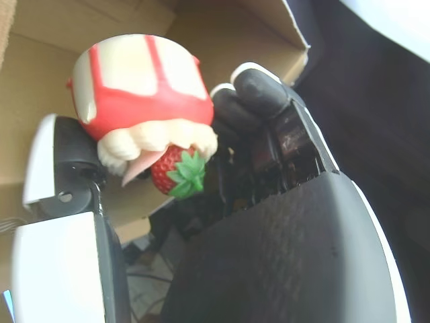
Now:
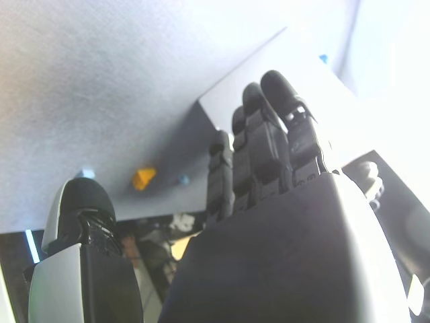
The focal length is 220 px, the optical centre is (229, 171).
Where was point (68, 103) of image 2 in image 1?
out of view
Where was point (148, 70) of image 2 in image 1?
out of view
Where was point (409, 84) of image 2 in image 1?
out of view
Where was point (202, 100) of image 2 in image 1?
out of view
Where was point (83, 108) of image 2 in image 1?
out of view
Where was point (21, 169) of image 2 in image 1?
out of view
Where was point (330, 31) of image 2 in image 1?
out of view
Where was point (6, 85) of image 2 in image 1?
out of view
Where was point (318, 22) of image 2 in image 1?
out of view
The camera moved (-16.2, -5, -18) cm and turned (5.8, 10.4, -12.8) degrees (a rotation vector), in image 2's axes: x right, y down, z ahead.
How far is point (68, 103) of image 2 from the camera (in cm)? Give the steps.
Match in image 1: out of view, so can't triangulate
Estimated depth ≈ 20.1 cm
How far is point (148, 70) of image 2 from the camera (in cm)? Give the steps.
Match in image 1: out of view, so can't triangulate
Estimated depth ≈ 21.8 cm
